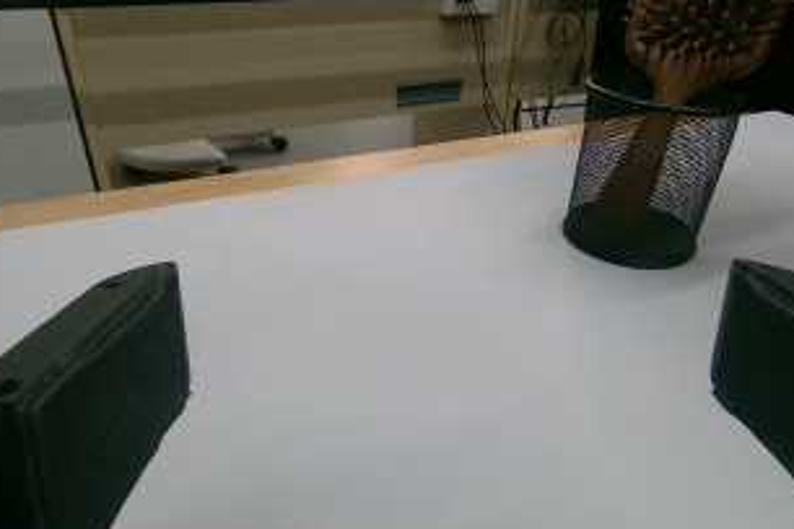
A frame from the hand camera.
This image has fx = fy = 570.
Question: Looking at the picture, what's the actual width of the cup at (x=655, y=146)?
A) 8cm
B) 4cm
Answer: A

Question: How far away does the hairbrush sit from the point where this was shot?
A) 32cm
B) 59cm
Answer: A

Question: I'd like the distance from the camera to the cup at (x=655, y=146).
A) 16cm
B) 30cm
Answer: B

